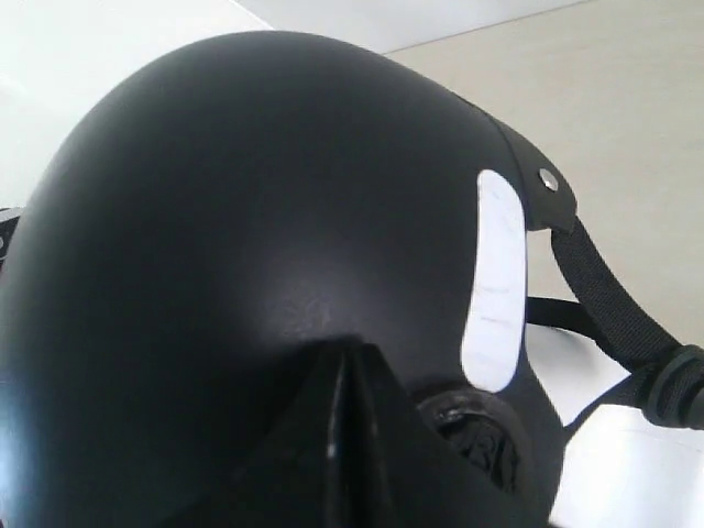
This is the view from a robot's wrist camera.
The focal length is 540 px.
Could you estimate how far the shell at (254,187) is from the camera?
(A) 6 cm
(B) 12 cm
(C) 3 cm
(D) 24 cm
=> (B) 12 cm
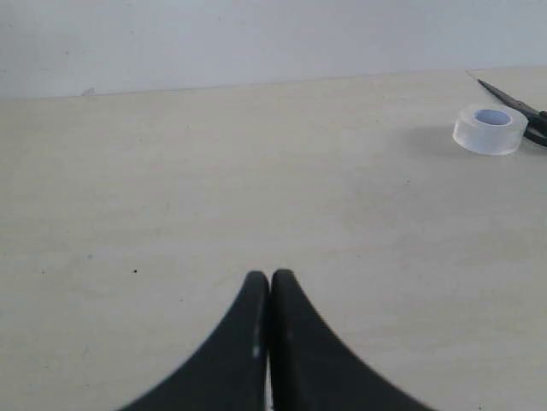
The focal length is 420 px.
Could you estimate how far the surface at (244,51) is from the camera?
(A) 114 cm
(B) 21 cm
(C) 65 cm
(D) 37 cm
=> (C) 65 cm
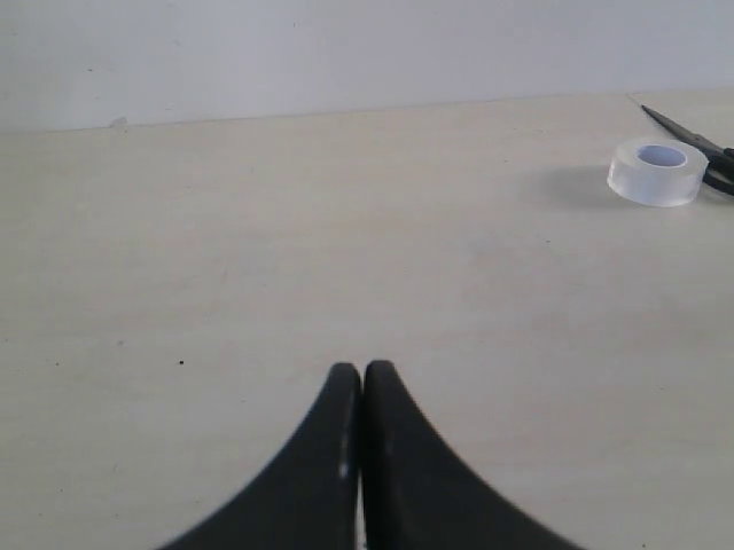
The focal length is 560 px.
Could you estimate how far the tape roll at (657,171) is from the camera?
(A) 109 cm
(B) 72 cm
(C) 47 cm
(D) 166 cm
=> (C) 47 cm
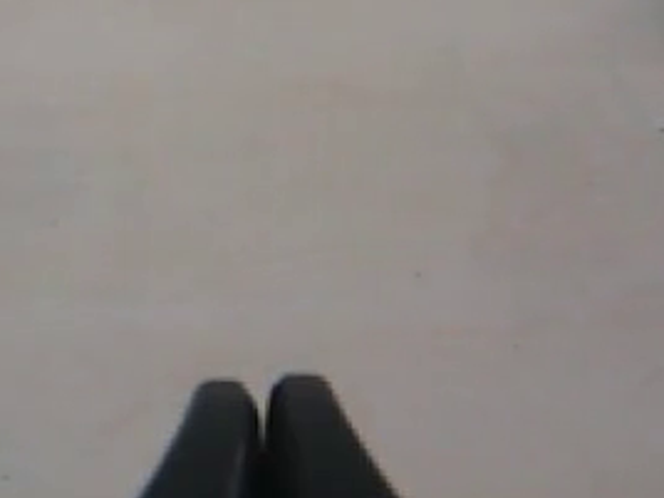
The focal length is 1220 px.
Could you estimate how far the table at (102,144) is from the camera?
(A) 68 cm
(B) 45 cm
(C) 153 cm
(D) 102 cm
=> (B) 45 cm
